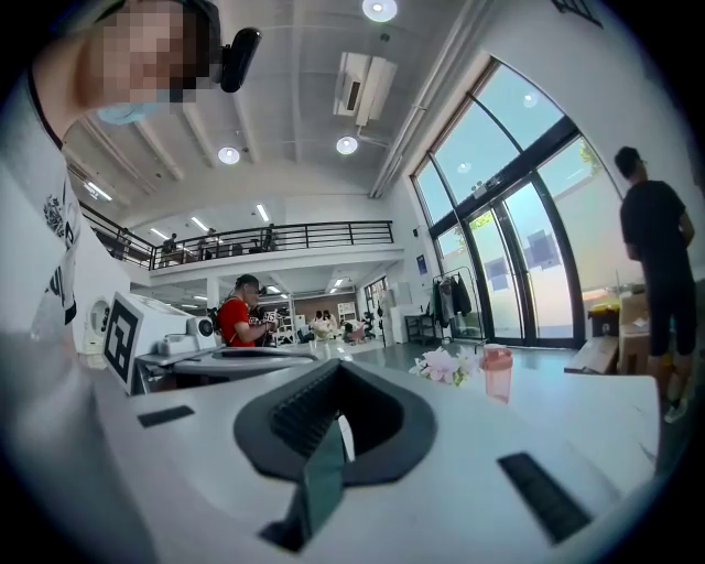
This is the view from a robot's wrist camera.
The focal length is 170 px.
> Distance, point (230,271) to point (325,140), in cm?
Around 425.7 cm.
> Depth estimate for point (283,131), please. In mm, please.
Its depth is about 3389 mm.
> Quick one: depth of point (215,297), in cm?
Estimated at 340.5 cm.
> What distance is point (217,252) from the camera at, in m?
It's 3.765 m away.
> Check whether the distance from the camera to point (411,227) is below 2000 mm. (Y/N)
N
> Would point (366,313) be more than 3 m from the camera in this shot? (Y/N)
Y
